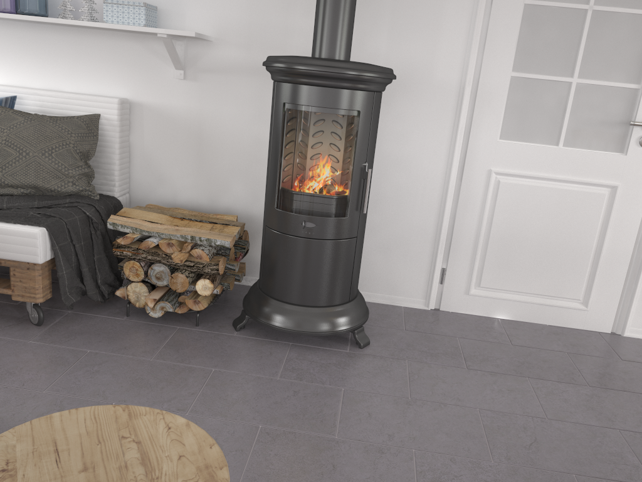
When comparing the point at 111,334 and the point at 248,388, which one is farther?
the point at 111,334

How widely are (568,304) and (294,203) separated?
5.18 ft

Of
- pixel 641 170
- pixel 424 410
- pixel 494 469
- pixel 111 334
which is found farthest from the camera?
pixel 641 170

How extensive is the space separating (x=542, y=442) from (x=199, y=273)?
1.54 m

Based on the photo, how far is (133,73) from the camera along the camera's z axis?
9.15 feet

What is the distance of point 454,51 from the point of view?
102 inches

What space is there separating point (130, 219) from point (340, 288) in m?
0.96

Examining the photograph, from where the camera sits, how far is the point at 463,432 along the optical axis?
1910 millimetres

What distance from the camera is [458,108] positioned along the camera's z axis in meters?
2.65

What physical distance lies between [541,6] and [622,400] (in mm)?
1737

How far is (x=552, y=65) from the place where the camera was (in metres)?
2.58

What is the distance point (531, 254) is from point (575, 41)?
102 cm

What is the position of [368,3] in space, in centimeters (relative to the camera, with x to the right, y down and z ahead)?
(22, -110, 258)

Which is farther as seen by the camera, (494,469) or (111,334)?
(111,334)

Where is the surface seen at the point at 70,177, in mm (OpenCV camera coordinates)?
(-1134, -288, 2516)

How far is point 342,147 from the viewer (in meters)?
2.20

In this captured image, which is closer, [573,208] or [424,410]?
[424,410]

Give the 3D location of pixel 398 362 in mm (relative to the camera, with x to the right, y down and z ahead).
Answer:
(327, 512, 2347)

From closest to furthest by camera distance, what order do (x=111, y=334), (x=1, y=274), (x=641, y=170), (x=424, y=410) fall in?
(x=424, y=410)
(x=111, y=334)
(x=641, y=170)
(x=1, y=274)

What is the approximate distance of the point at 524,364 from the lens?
2.44m

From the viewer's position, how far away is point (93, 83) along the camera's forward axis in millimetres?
2825

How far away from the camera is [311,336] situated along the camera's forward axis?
250 centimetres

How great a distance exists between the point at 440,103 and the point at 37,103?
1981mm
